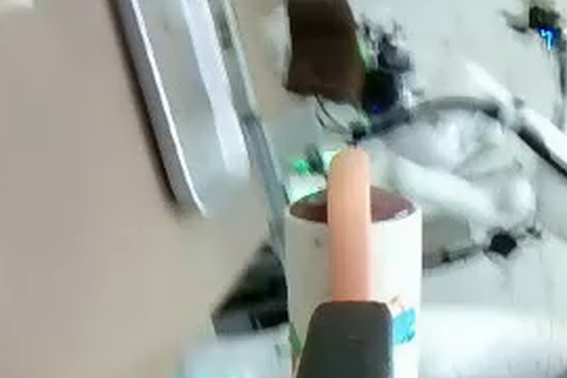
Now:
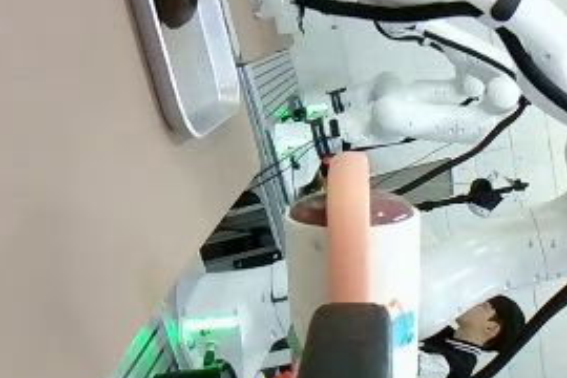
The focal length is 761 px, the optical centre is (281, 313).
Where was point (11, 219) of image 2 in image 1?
[7, 324]
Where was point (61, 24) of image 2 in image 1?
[60, 118]
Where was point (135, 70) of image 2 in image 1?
[137, 153]
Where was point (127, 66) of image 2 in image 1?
[128, 150]
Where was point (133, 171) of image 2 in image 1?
[134, 256]
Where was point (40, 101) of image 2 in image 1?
[38, 201]
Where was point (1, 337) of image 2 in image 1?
out of view
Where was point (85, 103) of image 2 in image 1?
[84, 196]
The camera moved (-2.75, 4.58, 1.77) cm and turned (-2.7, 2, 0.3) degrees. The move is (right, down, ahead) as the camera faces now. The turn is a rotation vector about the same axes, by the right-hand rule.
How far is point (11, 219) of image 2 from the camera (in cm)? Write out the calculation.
Same point in image 1: (7, 324)
Lens distortion: too large to triangulate
Depth by eye ≈ 46.4 cm
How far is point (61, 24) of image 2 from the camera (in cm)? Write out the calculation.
Same point in image 1: (60, 118)
Lens distortion: too large to triangulate
Depth by eye ≈ 57.4 cm
